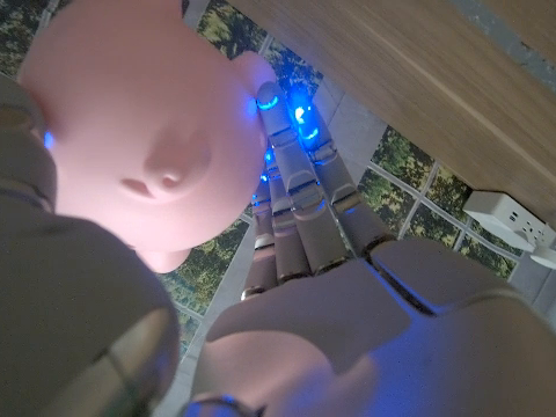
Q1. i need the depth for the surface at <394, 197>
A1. about 0.497 meters

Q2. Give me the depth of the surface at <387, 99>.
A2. about 0.414 meters

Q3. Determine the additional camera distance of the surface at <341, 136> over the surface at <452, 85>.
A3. about 0.175 meters

